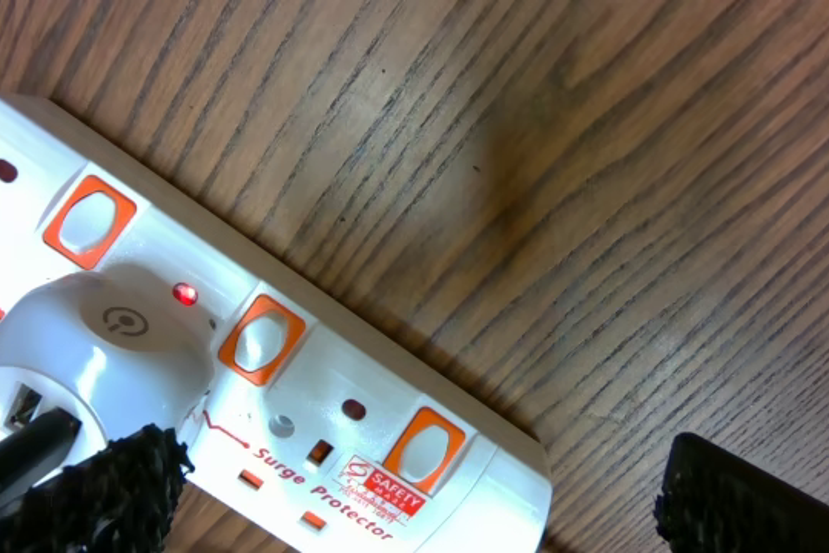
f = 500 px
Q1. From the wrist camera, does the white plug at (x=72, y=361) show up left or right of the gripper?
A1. Easy: left.

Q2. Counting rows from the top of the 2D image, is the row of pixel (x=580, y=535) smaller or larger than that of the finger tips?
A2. The row number is larger for pixel (x=580, y=535).

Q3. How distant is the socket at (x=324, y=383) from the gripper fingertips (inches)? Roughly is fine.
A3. approx 2 in

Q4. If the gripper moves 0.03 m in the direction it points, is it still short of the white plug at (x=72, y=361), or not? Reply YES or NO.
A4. NO

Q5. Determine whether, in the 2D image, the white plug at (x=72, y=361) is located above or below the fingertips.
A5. In the 2D image, the white plug at (x=72, y=361) is above the fingertips.

